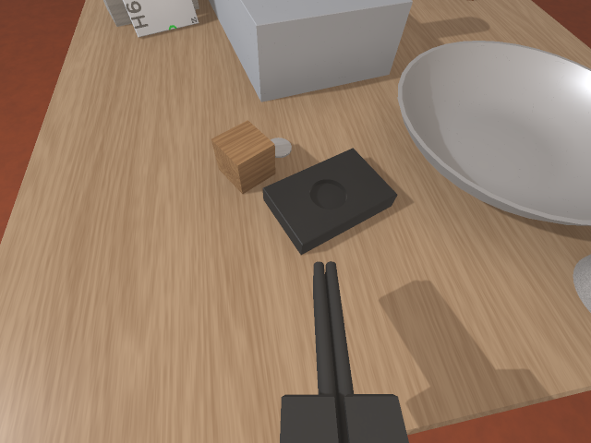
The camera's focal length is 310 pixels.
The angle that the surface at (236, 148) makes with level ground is 0 degrees.
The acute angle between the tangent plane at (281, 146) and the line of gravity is 90 degrees.
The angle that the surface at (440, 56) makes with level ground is 59 degrees.
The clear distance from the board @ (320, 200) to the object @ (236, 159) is 12mm.
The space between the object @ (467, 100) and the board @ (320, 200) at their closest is 27mm.
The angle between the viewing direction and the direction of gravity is 32 degrees.
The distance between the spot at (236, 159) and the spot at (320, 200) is 57mm.
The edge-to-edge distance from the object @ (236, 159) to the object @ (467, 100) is 83mm.
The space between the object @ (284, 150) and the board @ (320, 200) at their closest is 26mm.
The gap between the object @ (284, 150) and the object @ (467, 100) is 78mm.
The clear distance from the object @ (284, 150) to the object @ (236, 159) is 8mm.
